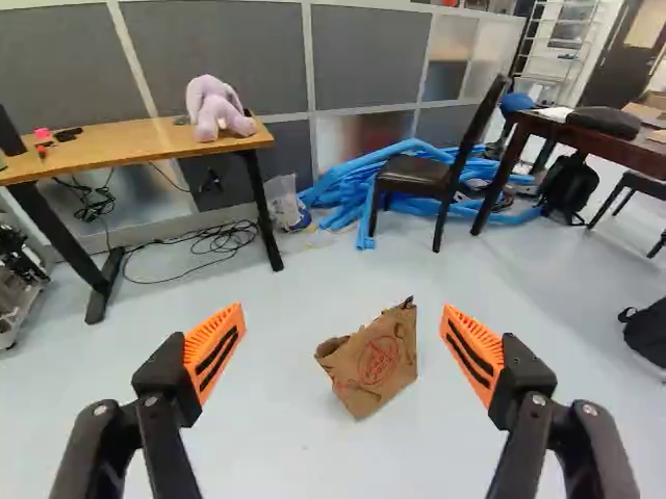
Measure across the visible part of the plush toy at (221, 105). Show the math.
True span ≈ 21.4 cm
Edge pixels: (188, 110), (240, 103)
Span in pixels = √((240 - 188)² + (110 - 103)²) = 52 px
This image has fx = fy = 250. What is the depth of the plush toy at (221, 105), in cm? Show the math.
Depth = focal length · true span / span in pixels = 250 · 21.4 / 52 = 102.9 cm
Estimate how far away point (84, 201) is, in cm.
126.2
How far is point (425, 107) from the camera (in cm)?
187.8
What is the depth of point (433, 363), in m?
1.03
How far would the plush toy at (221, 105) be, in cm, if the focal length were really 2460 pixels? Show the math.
Depth = focal length · true span / span in pixels = 2460 · 21.4 / 52 = 1012.4 cm
